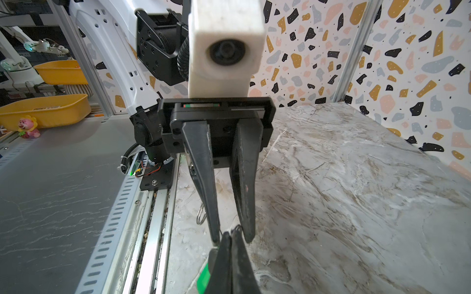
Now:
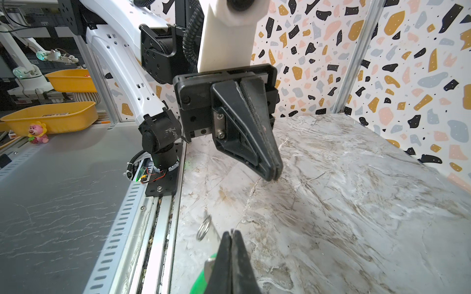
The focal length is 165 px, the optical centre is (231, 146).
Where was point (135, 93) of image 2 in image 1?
[127, 82]
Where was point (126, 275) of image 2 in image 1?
[121, 271]
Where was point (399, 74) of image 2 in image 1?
[402, 60]
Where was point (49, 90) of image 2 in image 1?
[40, 83]
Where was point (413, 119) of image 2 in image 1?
[416, 107]
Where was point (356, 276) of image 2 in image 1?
[355, 267]
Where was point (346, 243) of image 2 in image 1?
[345, 234]
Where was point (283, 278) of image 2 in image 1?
[280, 270]
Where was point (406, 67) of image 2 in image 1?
[409, 52]
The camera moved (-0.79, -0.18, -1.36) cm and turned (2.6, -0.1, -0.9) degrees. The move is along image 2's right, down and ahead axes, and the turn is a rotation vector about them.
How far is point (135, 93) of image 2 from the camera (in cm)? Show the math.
In image 1: (127, 82)
Lens distortion: small
With the camera's turn undone = (127, 82) rotated by (-2.6, 0.1, 0.9) degrees = (130, 89)
Shift in x = 130 − 135 = -5 px, too small to triangulate
Depth ≈ 34.8 cm
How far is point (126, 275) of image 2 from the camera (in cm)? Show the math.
In image 1: (121, 271)
Lens distortion: small, but non-square pixels can throw off triangulation
Depth ≈ 26.8 cm
